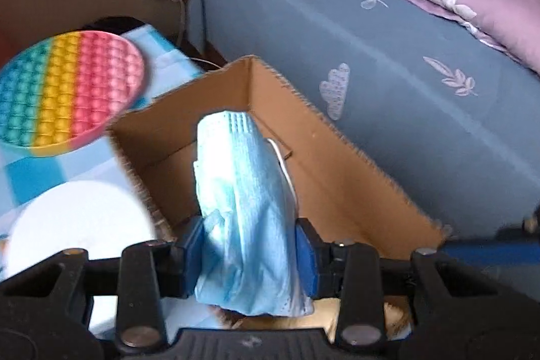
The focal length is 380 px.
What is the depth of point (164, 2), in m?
1.201
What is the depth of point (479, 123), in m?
0.528
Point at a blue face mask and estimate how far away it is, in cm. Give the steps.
Pixel: (245, 195)
Endpoints: (201, 213), (295, 213)
Apparent size = 295 − 201 = 94 px
Real size ≈ 3.7 cm
Distance = focal length × real size ÷ apparent size = 380 × 3.7 ÷ 94 = 15.0 cm
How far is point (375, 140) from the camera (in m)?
0.703
